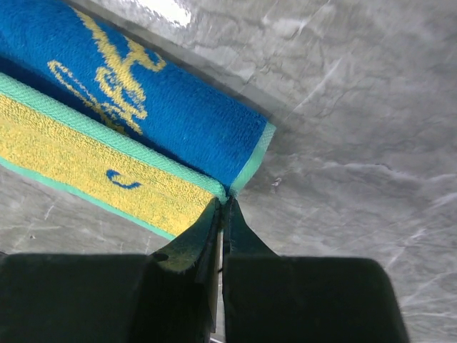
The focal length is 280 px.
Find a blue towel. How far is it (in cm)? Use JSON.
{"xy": [58, 50], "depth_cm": 12.3}
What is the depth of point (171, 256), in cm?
7.5
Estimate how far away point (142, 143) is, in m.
0.139
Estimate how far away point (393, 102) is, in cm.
12.1
